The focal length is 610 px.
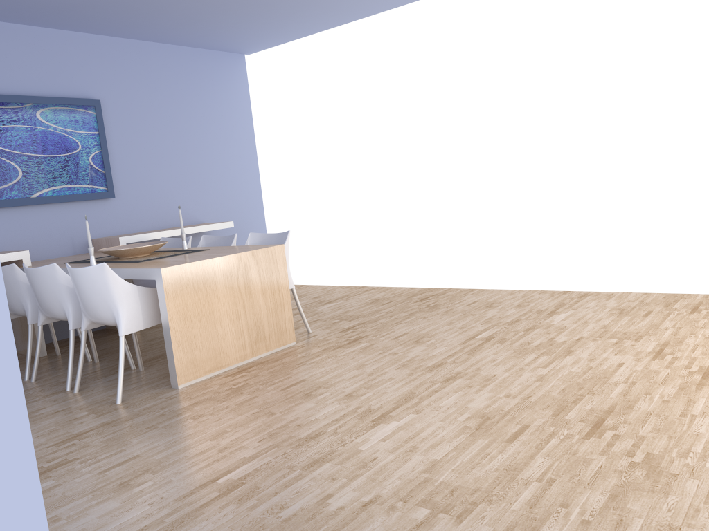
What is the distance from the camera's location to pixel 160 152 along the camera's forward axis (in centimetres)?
620

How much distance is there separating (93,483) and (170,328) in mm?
1207

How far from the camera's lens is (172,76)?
20.7 feet

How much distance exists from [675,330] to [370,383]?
6.28ft

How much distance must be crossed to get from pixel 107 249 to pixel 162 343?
0.84 m

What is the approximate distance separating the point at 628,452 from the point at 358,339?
228cm

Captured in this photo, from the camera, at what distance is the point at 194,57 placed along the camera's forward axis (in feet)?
21.4

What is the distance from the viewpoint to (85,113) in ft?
18.1

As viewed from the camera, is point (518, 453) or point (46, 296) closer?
point (518, 453)

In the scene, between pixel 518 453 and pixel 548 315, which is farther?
pixel 548 315

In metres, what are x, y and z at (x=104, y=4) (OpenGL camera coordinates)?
(-1.98, 2.07, -4.87)

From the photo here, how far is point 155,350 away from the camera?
4612 mm

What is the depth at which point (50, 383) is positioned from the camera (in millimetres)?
4015

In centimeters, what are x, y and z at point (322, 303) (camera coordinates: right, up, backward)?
(-31, -36, -583)

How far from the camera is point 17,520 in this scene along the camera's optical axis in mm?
864

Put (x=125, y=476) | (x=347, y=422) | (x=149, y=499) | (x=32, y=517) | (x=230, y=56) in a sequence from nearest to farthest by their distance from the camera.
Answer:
(x=32, y=517), (x=149, y=499), (x=125, y=476), (x=347, y=422), (x=230, y=56)

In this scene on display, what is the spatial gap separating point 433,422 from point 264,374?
134cm

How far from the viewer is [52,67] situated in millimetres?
5345

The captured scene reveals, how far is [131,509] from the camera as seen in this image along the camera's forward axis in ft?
7.24

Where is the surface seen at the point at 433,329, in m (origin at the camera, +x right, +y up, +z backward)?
(0.56, -0.46, -4.37)

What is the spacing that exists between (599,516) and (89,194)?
502 centimetres

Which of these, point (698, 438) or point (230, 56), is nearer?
point (698, 438)

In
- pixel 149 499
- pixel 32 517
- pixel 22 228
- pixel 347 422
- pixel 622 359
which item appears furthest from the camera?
pixel 22 228
